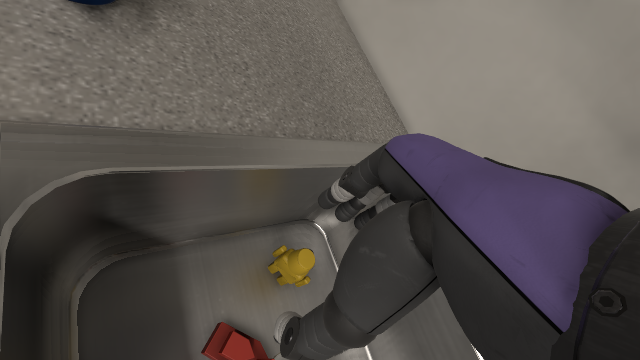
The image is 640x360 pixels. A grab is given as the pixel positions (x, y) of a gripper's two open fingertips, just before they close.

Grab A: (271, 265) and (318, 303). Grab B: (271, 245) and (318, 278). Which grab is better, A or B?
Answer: B

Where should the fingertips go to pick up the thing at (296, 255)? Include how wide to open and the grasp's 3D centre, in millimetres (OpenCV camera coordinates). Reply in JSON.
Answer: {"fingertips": [[285, 290], [304, 244]], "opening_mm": 70, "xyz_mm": [-34, 117, 361]}

